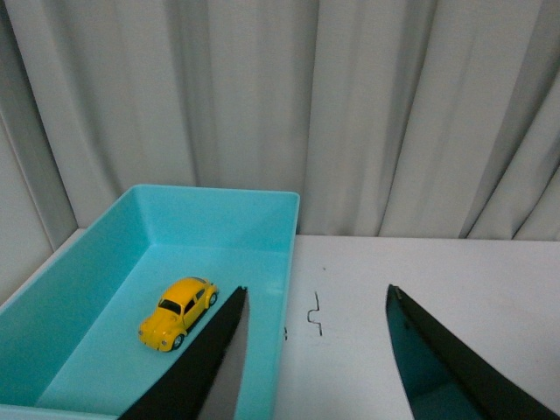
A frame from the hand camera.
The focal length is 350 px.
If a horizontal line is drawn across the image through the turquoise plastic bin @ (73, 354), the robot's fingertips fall above it.
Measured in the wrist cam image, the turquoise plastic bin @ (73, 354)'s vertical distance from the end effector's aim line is 25.0 cm down.
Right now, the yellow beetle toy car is 32.5 cm from the gripper tips.
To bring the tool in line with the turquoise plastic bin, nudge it left.
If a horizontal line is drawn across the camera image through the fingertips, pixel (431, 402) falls below it.
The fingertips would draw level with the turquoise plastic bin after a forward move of 17.3 cm.
